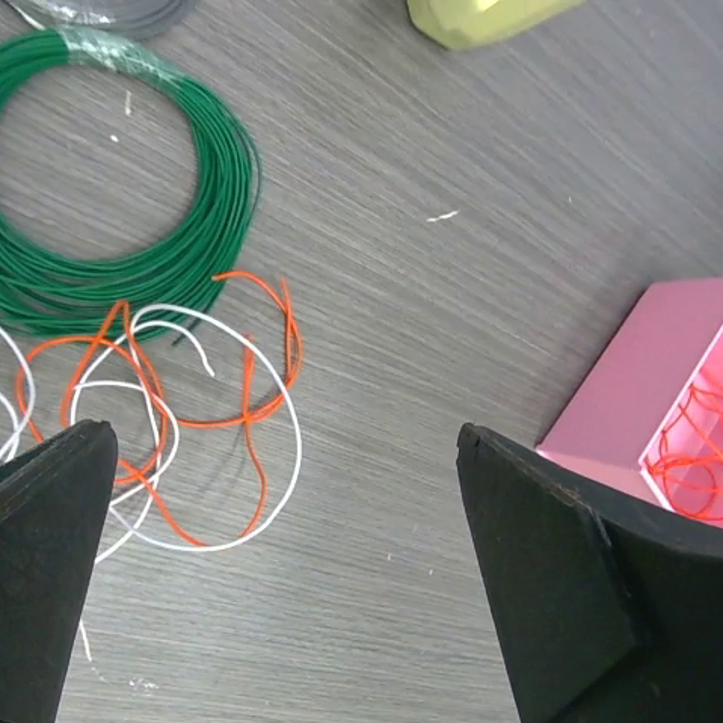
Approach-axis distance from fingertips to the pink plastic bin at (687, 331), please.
17.4cm
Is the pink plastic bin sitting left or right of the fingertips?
Right
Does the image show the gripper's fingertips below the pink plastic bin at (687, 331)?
Yes
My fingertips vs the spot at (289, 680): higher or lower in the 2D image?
Higher
